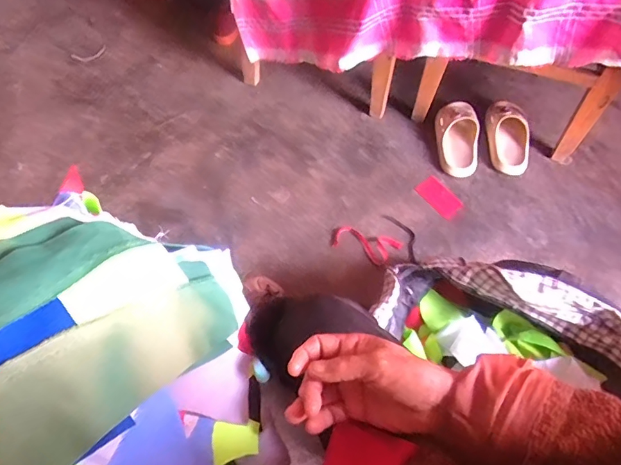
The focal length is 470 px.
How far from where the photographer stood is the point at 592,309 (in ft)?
2.372

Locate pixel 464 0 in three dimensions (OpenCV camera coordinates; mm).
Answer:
(255, -384, 778)

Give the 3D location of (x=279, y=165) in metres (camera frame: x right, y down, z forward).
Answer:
(-0.072, -0.156, 1.096)

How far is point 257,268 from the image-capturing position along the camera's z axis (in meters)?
0.954

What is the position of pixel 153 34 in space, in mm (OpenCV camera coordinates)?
(-448, -565, 1338)

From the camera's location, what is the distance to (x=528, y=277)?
2.398 feet

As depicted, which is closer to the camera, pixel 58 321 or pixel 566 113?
pixel 58 321

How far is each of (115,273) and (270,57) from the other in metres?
0.878

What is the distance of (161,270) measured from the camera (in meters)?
0.365

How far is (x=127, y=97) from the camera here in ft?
3.989

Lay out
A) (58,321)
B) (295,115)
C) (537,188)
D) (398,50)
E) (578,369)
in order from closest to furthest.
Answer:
1. (58,321)
2. (578,369)
3. (398,50)
4. (537,188)
5. (295,115)

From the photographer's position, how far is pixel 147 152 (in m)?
1.104

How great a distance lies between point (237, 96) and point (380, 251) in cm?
56.3

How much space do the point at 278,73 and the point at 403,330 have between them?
76.3 cm

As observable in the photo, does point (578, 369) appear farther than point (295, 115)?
No

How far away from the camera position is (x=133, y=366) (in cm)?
32.1

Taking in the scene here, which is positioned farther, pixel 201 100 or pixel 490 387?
pixel 201 100

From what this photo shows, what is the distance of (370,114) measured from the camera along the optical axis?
1179 millimetres

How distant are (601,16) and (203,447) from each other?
0.816 meters

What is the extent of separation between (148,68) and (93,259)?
107.8 centimetres

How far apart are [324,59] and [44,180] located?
68.5cm

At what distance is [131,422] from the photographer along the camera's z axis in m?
0.304

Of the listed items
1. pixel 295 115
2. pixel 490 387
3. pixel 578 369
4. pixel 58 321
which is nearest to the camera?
pixel 58 321
